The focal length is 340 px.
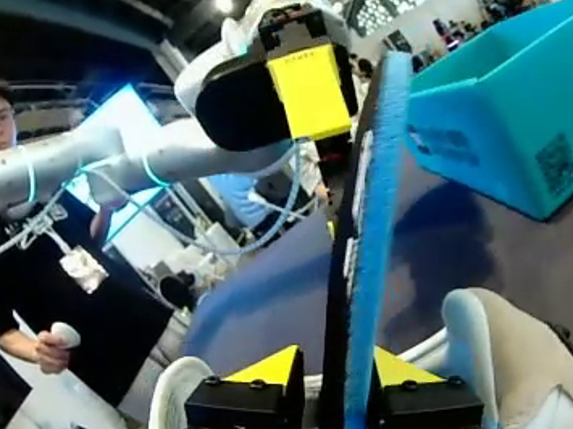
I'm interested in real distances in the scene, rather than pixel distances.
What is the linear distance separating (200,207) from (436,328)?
4843 millimetres

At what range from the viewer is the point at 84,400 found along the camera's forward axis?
7.609 ft

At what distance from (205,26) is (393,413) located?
814.4 centimetres

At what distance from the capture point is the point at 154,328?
863mm

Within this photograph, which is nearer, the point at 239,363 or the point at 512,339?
the point at 512,339

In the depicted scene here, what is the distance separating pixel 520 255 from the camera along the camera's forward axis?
23.5 cm

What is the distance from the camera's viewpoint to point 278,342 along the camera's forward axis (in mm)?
426

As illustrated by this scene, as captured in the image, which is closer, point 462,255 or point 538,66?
point 538,66

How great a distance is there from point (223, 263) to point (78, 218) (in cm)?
372.7

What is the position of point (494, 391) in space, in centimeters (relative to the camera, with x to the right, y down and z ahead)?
(5.8, 5.1, 7.4)

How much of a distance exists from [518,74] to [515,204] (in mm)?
132

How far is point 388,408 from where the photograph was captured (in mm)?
70

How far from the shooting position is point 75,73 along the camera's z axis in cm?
546.4

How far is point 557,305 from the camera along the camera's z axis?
169 millimetres

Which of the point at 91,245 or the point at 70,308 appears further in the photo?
the point at 91,245

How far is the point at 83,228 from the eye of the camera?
873 mm

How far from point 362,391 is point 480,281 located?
0.745ft

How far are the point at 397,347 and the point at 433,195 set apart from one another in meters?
0.263

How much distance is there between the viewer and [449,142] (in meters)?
0.352

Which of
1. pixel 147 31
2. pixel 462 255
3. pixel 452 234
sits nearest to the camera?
pixel 462 255

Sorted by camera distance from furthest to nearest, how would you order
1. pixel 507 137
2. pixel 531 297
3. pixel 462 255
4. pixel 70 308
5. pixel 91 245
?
pixel 91 245
pixel 70 308
pixel 462 255
pixel 507 137
pixel 531 297

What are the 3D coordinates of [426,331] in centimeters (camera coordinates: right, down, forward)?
(11.5, 9.8, 25.4)

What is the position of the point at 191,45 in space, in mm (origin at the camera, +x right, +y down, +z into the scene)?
(-2308, -3857, 6974)
